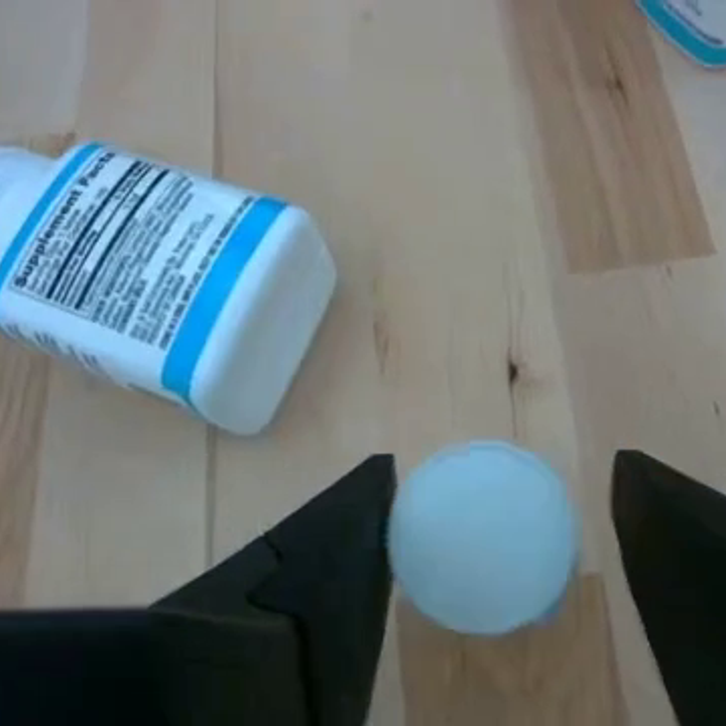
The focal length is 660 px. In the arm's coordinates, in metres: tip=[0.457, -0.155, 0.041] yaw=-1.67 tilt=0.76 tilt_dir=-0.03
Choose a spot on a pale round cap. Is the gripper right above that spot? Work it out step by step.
Pale round cap: at (485, 517)
Going straight down, the gripper lands at: (504, 484)
Offset right in the picture ≈ -0.003 m
Offset up in the picture ≈ -0.009 m
Picture right, in the arm's axes = (cos(yaw), sin(yaw)) = (cos(-1.67), sin(-1.67)) = (-0.099, -0.995)
Picture up, in the arm's axes = (-sin(yaw), cos(yaw)) = (0.995, -0.099)
Move = offset right × picture right + offset up × picture up = -0.003 × (-0.099, -0.995) + (-0.009) × (0.995, -0.099) = (-0.009, 0.004) m
New position = tip + move = (0.457, -0.155) + (-0.009, 0.004) = (0.448, -0.151) m
Distance to move = √((-0.009)² + 0.004²) = 0.010 m
Lined up (within 0.02 m)? 0.010 < 0.02, so yes
